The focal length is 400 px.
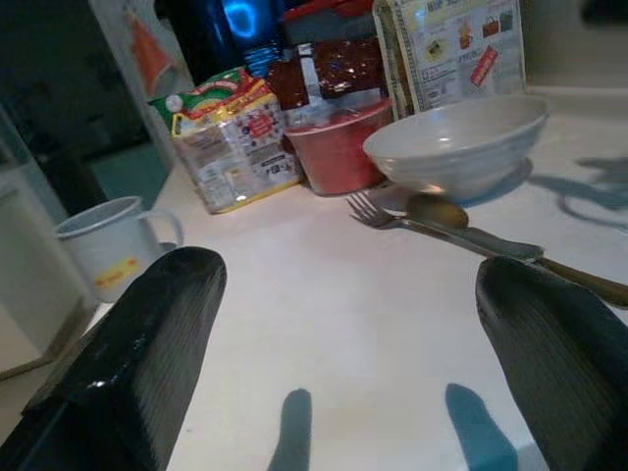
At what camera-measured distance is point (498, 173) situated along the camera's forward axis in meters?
0.316

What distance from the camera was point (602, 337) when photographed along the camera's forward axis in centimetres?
6.3

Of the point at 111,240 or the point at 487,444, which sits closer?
the point at 487,444

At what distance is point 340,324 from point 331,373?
1.62 inches

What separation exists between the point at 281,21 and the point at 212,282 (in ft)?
1.859

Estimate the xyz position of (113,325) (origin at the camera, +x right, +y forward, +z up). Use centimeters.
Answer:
(-3.4, 6.6, -1.5)

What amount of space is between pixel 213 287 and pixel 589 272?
0.222 meters

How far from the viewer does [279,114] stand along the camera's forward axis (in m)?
0.507

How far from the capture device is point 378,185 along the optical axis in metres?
0.444

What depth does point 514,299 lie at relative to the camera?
82 mm

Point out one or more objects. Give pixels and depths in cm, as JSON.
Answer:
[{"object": "printed packet", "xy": [228, 136], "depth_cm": 49.3}]

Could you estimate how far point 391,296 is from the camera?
26.1 cm

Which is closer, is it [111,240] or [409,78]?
[111,240]

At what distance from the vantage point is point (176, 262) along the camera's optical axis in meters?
0.084

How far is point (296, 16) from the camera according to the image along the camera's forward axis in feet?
1.801

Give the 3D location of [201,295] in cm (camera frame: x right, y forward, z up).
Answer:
(-2.5, 8.5, -1.3)

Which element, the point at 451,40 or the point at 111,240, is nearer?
the point at 111,240

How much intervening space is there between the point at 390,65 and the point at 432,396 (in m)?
0.396
